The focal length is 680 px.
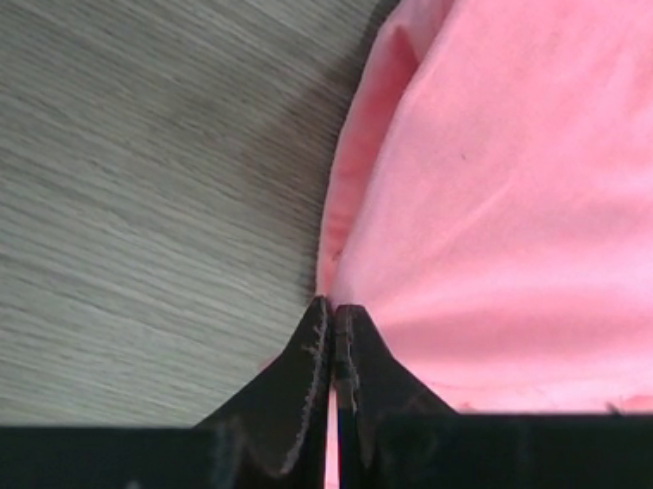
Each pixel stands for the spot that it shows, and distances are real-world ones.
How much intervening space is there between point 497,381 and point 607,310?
0.049 m

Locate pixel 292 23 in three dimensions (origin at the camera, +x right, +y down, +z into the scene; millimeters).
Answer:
(-10, -62, 189)

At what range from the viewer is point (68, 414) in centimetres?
22.1

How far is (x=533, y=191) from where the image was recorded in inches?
8.78

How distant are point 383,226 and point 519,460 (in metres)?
0.174

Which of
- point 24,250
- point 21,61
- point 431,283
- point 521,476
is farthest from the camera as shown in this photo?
point 431,283

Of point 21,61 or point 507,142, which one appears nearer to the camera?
point 21,61

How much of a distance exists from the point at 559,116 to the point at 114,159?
0.139 m

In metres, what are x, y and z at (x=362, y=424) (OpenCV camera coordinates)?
(0.004, 0.021, 0.079)

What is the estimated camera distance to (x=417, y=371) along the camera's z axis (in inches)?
8.93

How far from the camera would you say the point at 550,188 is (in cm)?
22.5

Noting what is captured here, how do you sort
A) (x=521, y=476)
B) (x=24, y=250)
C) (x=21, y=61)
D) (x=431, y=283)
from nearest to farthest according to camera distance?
(x=521, y=476) < (x=21, y=61) < (x=24, y=250) < (x=431, y=283)

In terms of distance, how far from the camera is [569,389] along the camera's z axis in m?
0.254

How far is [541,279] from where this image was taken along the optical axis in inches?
9.17

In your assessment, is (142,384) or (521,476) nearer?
(521,476)

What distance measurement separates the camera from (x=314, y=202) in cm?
21.4

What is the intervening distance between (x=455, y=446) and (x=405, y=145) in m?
0.172

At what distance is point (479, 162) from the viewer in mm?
213

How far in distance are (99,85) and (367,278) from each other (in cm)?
9.5

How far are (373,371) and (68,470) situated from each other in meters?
0.071

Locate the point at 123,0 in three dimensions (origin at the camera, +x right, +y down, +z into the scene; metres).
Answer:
(-0.052, -0.063, 0.175)

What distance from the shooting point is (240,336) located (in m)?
0.227

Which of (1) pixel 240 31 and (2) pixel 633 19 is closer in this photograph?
(1) pixel 240 31
